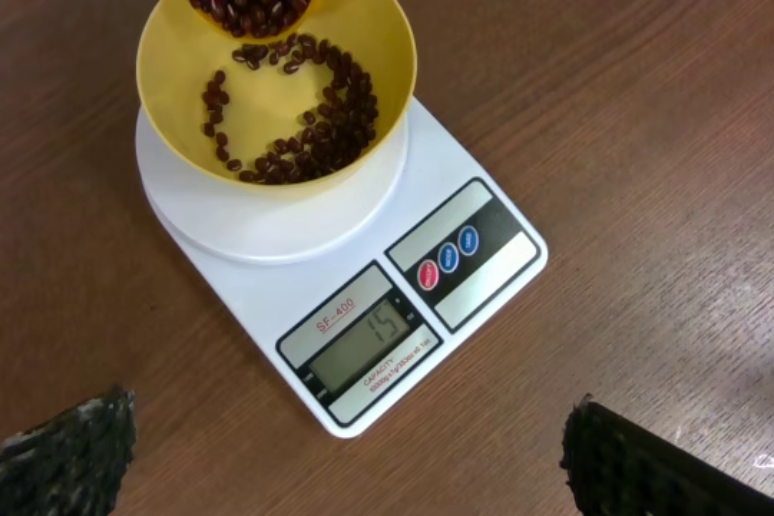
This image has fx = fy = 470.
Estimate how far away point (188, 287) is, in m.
0.261
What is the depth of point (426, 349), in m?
0.240
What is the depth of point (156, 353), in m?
0.253
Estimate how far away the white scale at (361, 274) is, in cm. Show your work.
Actual size ≈ 15.2 cm
Edge pixels: (220, 298), (434, 117)
Apparent size = √((434 − 220)² + (298 − 117)²) = 280 px
Depth = focal length × actual size ÷ apparent size = 470 × 15.2 ÷ 280 = 25.5 cm
